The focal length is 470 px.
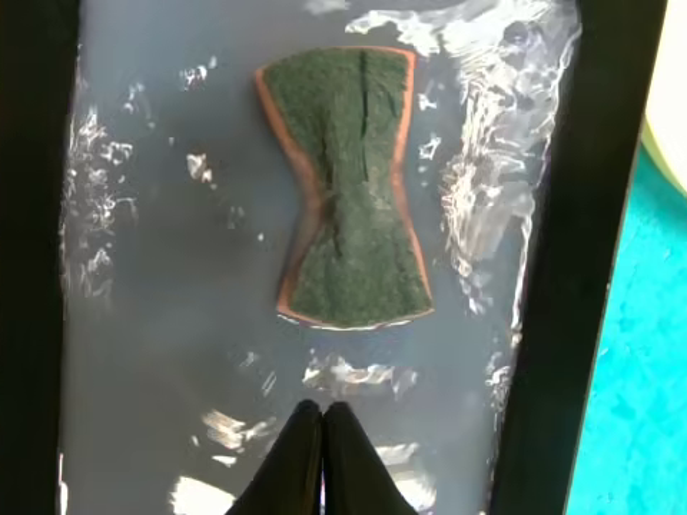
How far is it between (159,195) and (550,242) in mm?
144

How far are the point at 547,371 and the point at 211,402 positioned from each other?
0.411 feet

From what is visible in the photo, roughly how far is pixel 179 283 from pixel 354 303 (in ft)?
0.215

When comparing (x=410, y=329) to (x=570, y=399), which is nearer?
(x=570, y=399)

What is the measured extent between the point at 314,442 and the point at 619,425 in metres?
0.183

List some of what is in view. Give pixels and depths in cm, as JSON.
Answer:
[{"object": "sponge", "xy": [349, 188], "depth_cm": 14.5}]

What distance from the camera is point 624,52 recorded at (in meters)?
0.151

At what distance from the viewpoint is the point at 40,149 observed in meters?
0.140

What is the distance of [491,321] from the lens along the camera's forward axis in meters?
0.185

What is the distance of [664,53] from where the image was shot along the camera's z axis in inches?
6.76

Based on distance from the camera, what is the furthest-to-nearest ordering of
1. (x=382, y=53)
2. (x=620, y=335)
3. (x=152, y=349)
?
(x=620, y=335)
(x=152, y=349)
(x=382, y=53)

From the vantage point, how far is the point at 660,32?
0.141 metres

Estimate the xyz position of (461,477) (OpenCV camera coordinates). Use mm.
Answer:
(49, 91, 193)

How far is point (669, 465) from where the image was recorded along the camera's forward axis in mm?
208

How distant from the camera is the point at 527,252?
0.183m

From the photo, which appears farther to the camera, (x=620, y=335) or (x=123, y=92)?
(x=620, y=335)

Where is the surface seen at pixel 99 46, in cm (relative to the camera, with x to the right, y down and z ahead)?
(-8.3, -7.2, 15.4)

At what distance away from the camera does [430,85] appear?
17.0 cm
